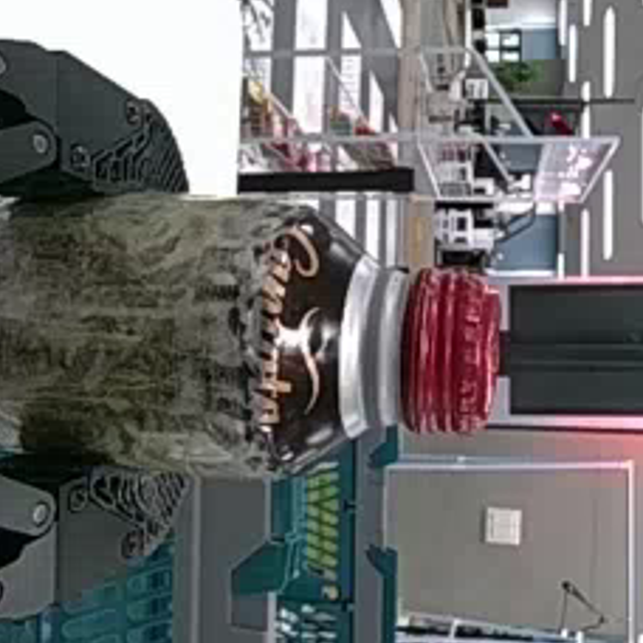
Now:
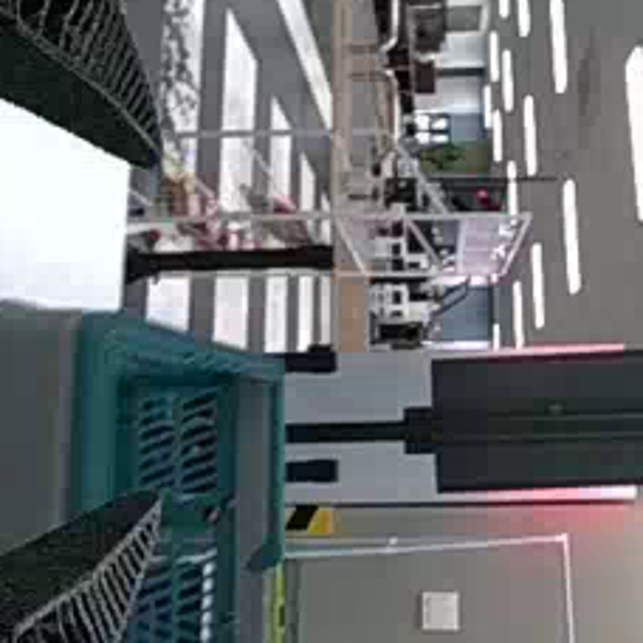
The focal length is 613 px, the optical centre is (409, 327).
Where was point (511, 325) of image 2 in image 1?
[578, 255]
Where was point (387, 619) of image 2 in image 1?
[453, 530]
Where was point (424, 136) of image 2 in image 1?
[494, 54]
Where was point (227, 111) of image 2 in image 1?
[299, 29]
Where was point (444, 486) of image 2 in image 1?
[517, 409]
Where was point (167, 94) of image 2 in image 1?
[244, 11]
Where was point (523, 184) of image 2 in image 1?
[598, 106]
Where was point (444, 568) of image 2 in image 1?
[510, 486]
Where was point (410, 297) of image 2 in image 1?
[474, 223]
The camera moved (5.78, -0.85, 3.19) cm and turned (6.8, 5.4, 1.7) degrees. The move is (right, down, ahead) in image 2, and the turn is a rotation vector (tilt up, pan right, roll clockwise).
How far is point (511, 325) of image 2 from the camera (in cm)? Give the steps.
Same point in image 1: (578, 255)
Lens distortion: small
With the camera's turn undone = (578, 255) rotated by (-6.8, -5.4, -1.7) degrees = (515, 325)
Disparity in x = 515 - 511 = 4 px, too small to triangulate
Depth ~ 685.8 cm
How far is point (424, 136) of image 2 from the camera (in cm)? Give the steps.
Same point in image 1: (494, 54)
Lens distortion: small
With the camera's turn undone = (494, 54) rotated by (-6.8, -5.4, -1.7) degrees = (427, 138)
Disparity in x = 427 - 424 = 3 px, too small to triangulate
Depth ~ 672.9 cm
